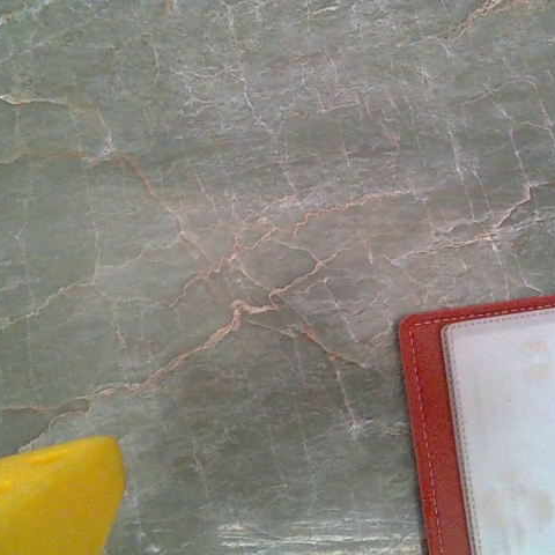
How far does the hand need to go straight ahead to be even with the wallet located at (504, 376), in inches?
1.8in
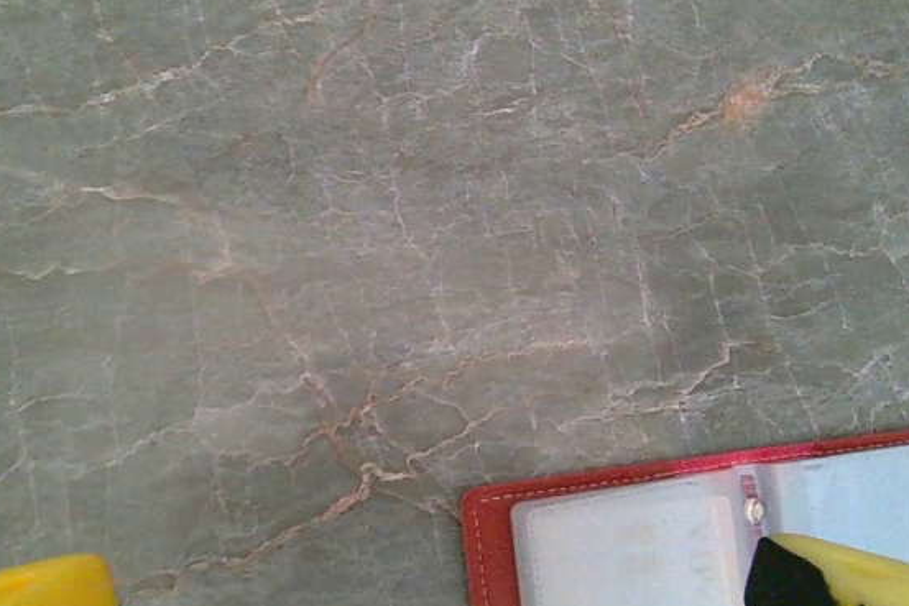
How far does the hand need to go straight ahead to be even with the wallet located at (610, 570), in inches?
2.1in
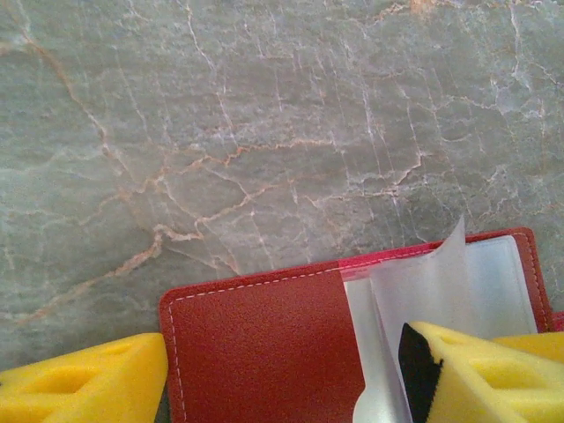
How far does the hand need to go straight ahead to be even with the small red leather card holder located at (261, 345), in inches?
0.3in
